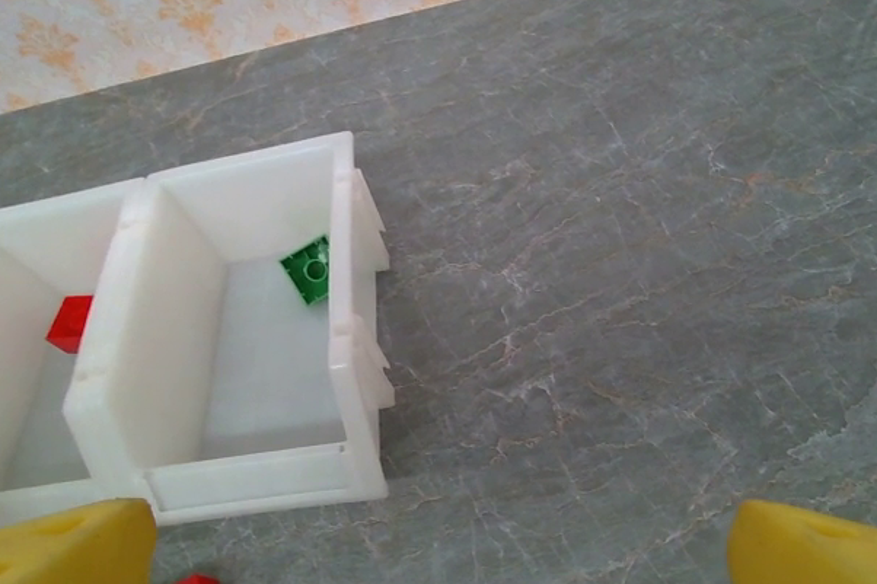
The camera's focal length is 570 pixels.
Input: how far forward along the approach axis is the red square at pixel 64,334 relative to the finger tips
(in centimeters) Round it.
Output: around 23 cm
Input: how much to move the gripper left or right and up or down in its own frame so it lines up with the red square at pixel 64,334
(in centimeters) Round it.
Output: left by 23 cm; down by 9 cm
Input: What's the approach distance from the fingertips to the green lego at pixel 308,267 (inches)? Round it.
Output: around 9 in
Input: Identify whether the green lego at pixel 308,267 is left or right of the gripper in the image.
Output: left
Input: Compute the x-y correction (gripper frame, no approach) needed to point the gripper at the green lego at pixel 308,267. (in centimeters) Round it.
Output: left by 8 cm; down by 5 cm
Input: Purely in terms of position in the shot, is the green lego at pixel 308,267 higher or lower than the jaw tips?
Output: higher
